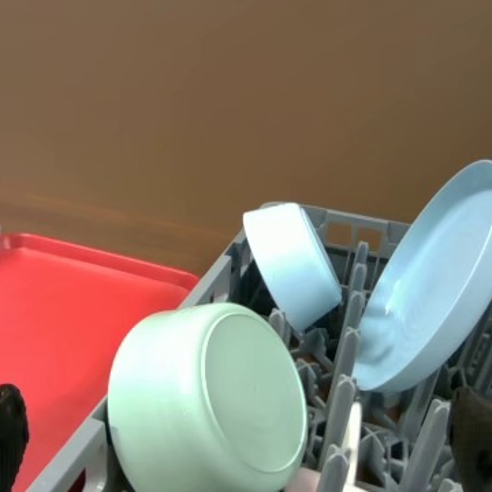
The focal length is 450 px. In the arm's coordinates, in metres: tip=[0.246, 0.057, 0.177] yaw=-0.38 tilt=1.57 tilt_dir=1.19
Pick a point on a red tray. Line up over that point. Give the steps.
Red tray: at (15, 313)
Spot straight below the gripper: below the picture
Gap right in the picture ≈ -0.200 m
Gap up in the picture ≈ 0.291 m
Picture right, in the arm's axes = (cos(yaw), sin(yaw)) = (cos(-0.38), sin(-0.38)) = (0.929, -0.371)
Picture up, in the arm's axes = (-sin(yaw), cos(yaw)) = (0.371, 0.929)
Move = gap right × picture right + gap up × picture up = -0.200 × (0.929, -0.371) + 0.291 × (0.371, 0.929) = (-0.078, 0.345) m
New position = tip + move = (0.246, 0.057) + (-0.078, 0.345) = (0.168, 0.402) m
Length of the move = √((-0.078)² + 0.345²) = 0.354 m
Lined up before the move (within 0.02 m)? 0.354 ≥ 0.02, so no
